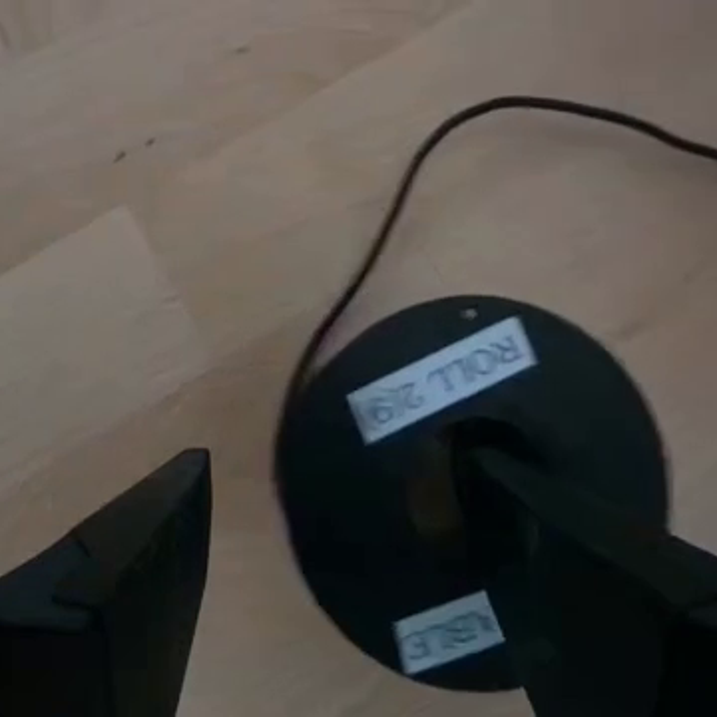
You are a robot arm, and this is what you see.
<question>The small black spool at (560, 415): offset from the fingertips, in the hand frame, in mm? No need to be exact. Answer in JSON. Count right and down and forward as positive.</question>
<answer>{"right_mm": 37, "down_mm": -11, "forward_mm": 1}</answer>
